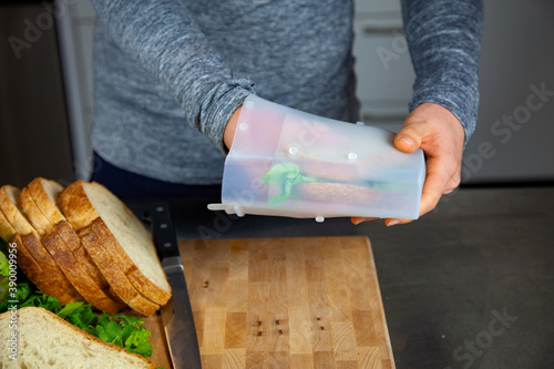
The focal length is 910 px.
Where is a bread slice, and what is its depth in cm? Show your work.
Position in the image: (118, 235)
Endpoints: (72, 183), (170, 296)
Size in pixels = √((170 - 72)² + (296 - 183)²) = 150 px
Physical size ≈ 13.0 cm
Distance from the camera = focal length × physical size / size in pixels = 910 × 13.0 / 150 = 78.9 cm
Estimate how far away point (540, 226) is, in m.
0.89
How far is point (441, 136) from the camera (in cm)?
72.0
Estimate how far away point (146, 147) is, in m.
0.93
